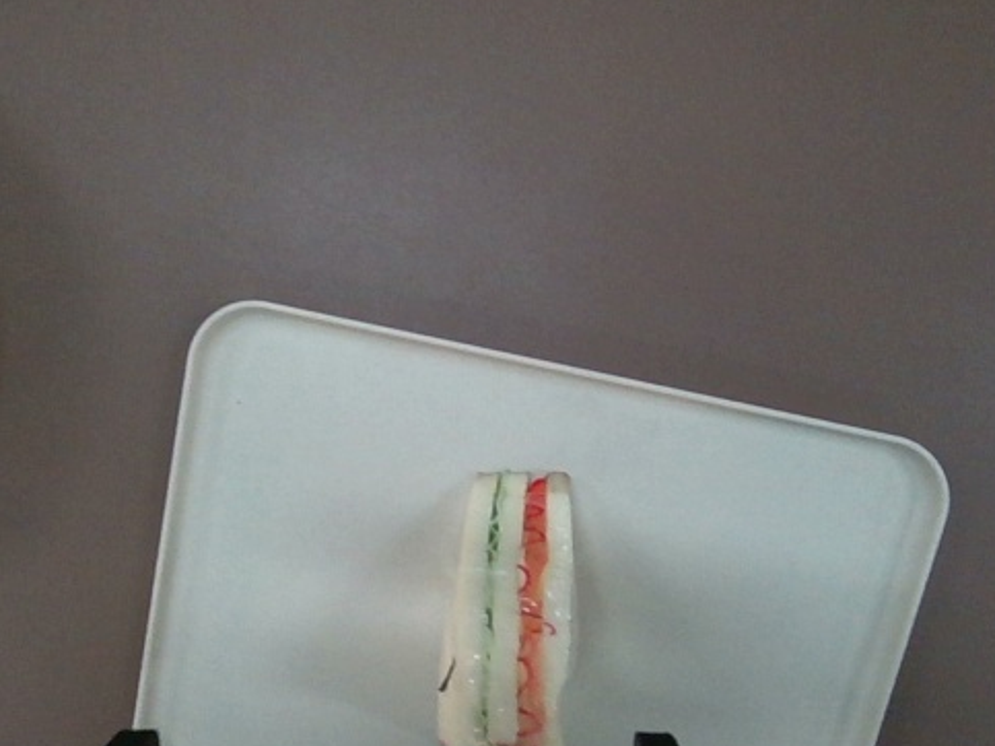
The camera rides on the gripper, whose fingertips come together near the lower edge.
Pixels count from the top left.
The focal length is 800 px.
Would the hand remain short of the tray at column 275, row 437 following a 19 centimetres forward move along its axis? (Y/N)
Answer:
Y
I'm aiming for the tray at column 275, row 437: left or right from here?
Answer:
Left for the tray at column 275, row 437.
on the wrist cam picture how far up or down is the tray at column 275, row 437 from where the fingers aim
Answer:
Offset is 3.6 centimetres up.
